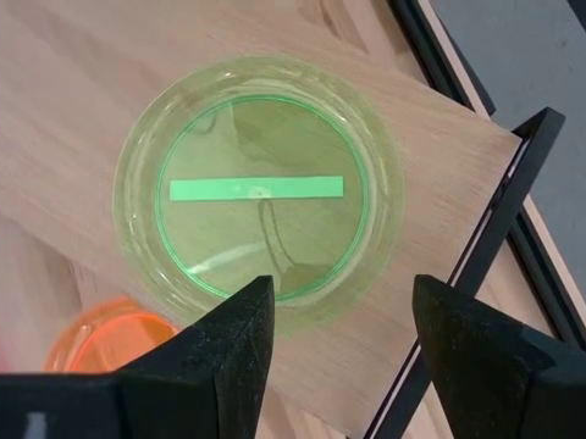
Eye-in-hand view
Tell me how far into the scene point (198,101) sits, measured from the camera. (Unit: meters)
I'd estimate 0.241 m.
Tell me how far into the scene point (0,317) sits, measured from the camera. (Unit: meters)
I'd estimate 0.370 m.
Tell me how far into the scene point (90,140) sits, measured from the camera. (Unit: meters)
I'd estimate 0.244 m.
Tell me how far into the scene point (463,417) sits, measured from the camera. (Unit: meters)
I'd estimate 0.078 m.
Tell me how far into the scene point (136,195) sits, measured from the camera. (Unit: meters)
I'd estimate 0.235 m.
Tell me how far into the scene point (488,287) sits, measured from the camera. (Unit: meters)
I'd estimate 0.359 m.
